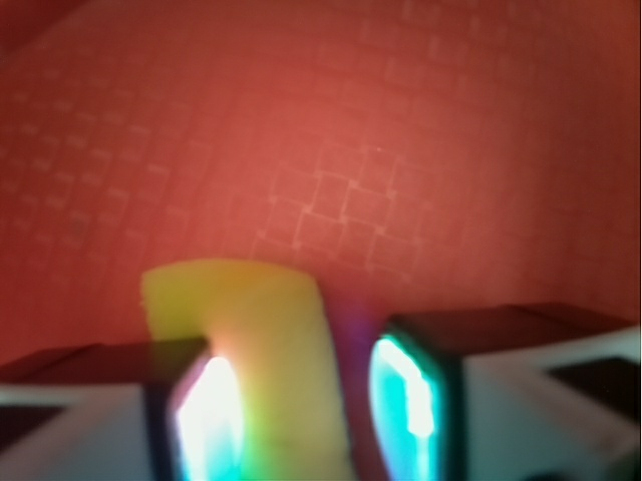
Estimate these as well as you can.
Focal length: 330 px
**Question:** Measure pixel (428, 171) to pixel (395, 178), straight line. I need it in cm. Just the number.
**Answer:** 0.8

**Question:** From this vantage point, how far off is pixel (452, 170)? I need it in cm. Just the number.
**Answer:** 8.0

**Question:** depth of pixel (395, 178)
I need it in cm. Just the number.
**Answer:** 8.0

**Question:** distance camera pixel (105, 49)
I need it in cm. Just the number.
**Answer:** 8.4

